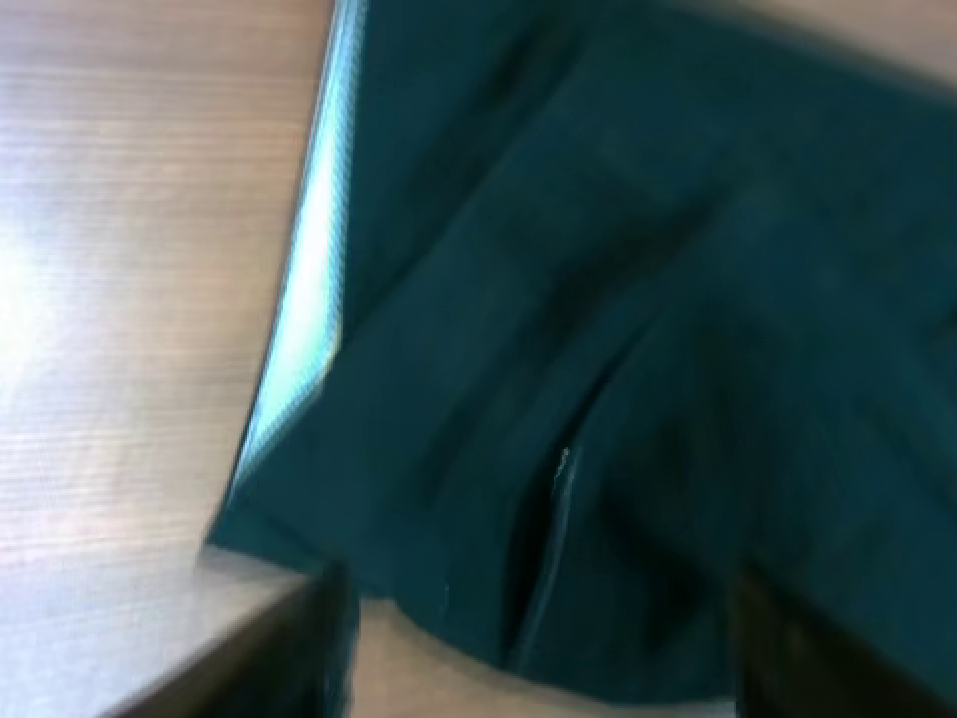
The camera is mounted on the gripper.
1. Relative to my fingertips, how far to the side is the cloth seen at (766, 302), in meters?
Just about 0.082 meters to the right.
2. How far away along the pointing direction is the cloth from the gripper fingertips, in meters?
Roughly 0.156 meters ahead of the tips.
